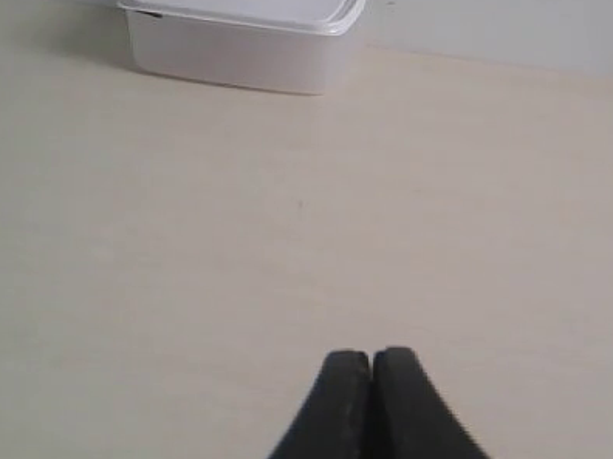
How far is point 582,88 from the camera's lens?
0.631 m

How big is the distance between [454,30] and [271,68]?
0.583 feet

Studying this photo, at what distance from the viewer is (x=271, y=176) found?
504 millimetres

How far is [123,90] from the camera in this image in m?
0.598

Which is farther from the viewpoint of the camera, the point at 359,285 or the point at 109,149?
the point at 109,149

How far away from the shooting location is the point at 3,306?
0.397m

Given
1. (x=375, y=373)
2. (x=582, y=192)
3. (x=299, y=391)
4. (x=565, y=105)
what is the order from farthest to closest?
(x=565, y=105) > (x=582, y=192) > (x=299, y=391) > (x=375, y=373)

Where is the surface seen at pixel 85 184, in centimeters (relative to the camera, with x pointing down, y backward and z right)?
(-2.9, -49.0, -13.8)

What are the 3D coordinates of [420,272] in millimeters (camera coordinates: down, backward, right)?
(24, -427, 64)

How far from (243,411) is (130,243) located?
14.0 cm

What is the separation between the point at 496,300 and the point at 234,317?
5.51 inches

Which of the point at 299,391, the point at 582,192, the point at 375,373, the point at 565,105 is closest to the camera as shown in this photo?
the point at 375,373

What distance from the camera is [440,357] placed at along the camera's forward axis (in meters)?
0.374

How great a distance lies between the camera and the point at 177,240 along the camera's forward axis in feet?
1.460

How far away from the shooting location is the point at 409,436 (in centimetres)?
8.9

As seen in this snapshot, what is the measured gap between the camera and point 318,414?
0.313 feet

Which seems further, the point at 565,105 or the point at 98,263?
the point at 565,105

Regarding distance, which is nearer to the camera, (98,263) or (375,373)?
(375,373)

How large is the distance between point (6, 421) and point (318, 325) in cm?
14.5

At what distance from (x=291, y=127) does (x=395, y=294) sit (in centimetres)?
19.6

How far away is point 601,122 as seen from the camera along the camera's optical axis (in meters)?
0.583

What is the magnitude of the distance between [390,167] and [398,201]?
1.69 inches

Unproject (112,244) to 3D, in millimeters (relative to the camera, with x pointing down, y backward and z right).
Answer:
(8, -441, -109)
